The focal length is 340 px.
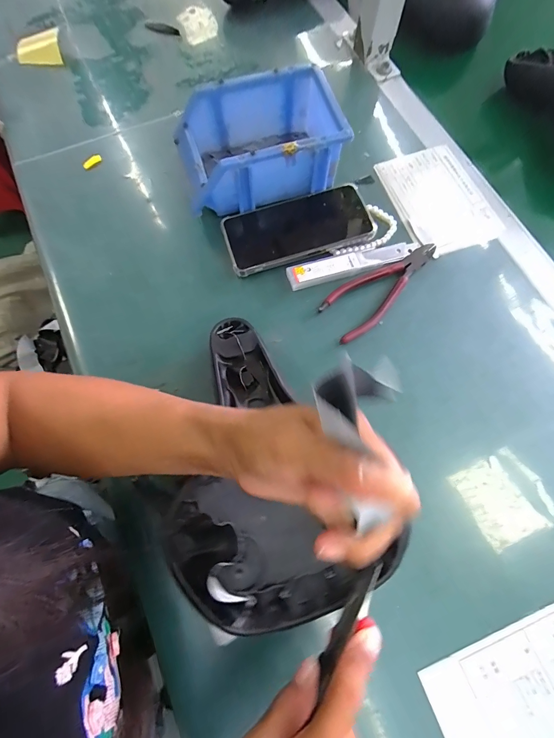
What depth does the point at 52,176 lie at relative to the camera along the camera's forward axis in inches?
17.15

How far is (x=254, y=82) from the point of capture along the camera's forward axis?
1.248 feet

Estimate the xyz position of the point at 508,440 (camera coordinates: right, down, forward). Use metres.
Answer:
(0.229, 0.071, 0.333)

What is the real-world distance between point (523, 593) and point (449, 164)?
48.0cm

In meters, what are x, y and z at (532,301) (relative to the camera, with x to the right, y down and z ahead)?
(0.286, -0.075, 0.376)

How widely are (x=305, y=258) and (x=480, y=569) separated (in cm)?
34.4

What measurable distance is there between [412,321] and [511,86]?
1.419 ft

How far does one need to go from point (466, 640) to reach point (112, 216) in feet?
1.82

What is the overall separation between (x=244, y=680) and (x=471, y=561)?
8.65 inches

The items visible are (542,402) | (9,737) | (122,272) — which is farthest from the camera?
(122,272)

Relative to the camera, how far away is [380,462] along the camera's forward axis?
14.0 cm

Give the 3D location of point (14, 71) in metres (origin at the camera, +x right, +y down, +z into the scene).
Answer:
(-0.392, -0.445, 0.502)

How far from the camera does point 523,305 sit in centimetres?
37.3

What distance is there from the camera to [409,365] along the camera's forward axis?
0.36 meters

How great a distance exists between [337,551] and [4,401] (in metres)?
0.24

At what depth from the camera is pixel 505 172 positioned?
0.63 m

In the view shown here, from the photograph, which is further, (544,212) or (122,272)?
(544,212)

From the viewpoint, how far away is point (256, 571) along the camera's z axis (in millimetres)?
248

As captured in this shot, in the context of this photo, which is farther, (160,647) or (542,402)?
(542,402)

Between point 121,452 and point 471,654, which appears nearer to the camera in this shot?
point 121,452

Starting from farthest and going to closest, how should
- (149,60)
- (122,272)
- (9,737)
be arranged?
(149,60) > (122,272) > (9,737)

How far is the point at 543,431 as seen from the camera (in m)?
0.33

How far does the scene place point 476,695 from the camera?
10.61 inches
